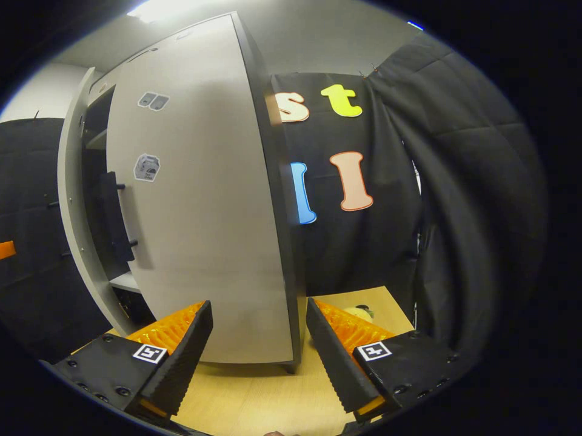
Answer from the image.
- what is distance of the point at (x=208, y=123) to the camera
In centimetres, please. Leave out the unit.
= 20.6
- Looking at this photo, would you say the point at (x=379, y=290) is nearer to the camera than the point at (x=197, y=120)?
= no
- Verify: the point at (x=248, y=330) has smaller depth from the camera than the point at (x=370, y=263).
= yes
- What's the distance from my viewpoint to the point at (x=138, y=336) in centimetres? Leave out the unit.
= 6.2
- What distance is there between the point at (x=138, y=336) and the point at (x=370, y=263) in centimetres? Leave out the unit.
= 100.7
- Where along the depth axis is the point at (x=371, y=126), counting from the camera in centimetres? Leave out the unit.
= 86.6
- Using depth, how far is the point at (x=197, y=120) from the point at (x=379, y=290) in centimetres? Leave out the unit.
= 94.0
